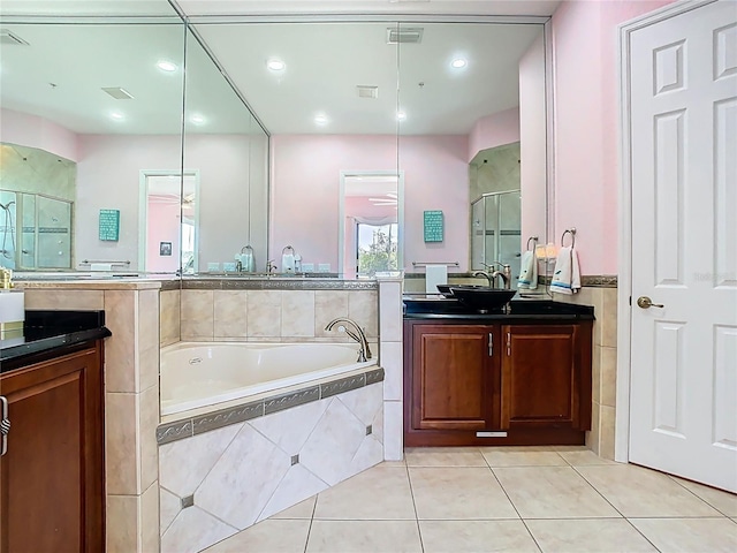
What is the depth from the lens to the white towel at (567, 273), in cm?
241.0
